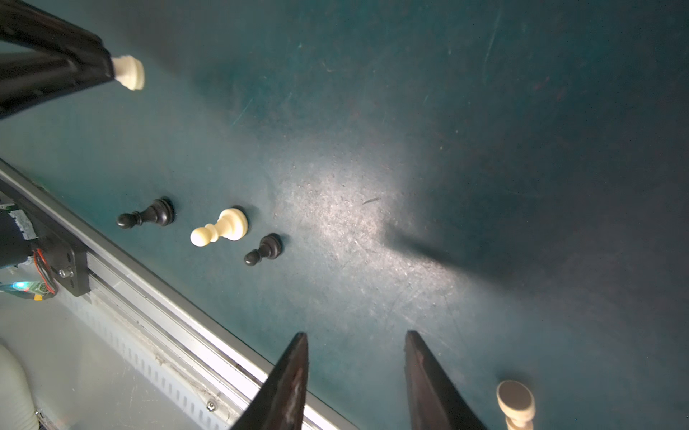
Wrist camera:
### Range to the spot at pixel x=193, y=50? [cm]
15.8 cm

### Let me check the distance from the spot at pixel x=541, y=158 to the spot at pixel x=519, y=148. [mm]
9 mm

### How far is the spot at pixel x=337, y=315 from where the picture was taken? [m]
0.164 m

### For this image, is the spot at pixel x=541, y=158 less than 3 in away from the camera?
no

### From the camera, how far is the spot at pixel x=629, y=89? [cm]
9.0 cm

